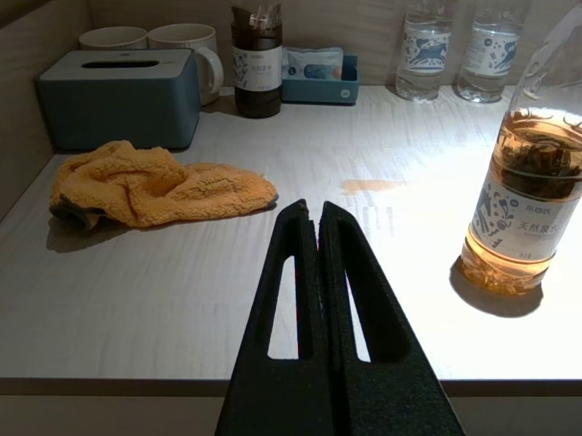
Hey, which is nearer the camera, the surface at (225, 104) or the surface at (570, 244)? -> the surface at (570, 244)
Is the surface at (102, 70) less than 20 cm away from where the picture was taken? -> no
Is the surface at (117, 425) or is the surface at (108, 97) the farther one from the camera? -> the surface at (108, 97)
